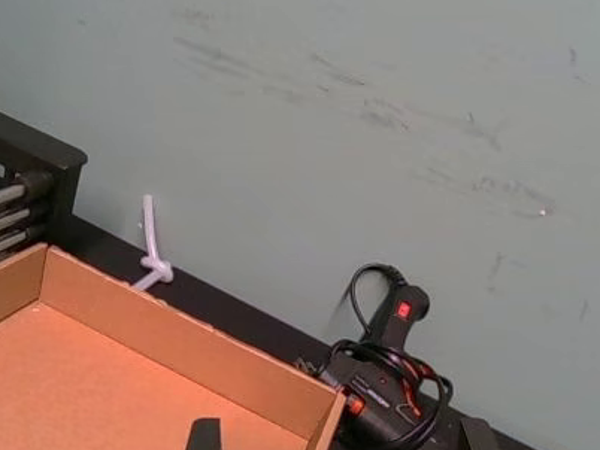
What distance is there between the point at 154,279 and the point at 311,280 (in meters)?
0.11

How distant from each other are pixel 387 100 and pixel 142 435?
0.792ft

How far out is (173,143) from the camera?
43.0cm

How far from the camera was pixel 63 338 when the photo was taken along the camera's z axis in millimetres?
339

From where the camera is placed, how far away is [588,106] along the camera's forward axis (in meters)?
0.34

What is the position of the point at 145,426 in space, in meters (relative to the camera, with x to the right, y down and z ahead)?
(-0.080, 0.105, 0.301)

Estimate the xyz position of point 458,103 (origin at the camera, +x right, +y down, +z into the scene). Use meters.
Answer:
(0.097, -0.074, 0.358)

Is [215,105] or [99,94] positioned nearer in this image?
[215,105]

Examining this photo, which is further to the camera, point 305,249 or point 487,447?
point 305,249

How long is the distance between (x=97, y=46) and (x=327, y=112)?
0.17m

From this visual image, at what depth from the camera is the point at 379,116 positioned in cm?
37.6

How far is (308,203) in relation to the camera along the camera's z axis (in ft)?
1.34

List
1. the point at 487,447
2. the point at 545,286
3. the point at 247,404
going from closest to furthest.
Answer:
1. the point at 487,447
2. the point at 247,404
3. the point at 545,286

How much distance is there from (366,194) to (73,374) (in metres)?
0.21

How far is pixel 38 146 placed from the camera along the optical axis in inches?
13.85

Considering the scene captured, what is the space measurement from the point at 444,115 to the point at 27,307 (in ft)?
0.91

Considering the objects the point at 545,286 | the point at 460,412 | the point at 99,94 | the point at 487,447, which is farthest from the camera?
the point at 99,94

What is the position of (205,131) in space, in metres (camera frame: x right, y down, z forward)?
(-0.066, -0.065, 0.419)

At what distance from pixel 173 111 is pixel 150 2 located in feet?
0.24

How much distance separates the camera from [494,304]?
0.39 meters

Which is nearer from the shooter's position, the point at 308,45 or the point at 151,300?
the point at 151,300

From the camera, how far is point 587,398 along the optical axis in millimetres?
385

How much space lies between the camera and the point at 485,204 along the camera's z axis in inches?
14.58
